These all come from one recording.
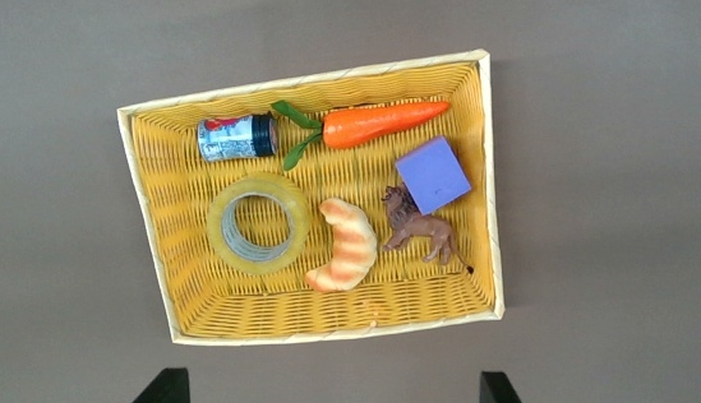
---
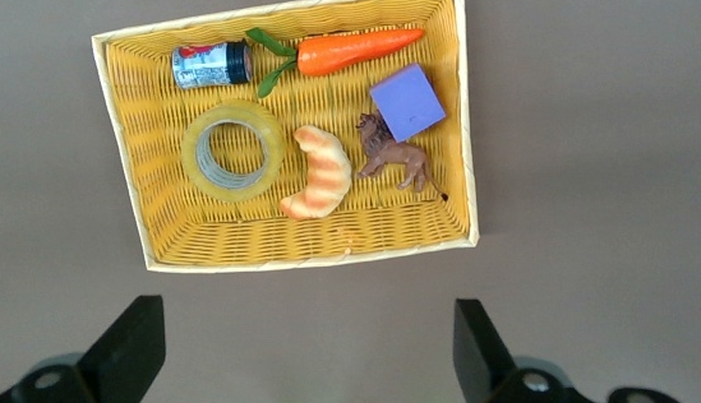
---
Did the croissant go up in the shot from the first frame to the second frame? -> Yes.
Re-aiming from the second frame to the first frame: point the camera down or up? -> Up.
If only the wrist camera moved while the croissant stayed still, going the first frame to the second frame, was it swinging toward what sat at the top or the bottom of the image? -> The bottom.
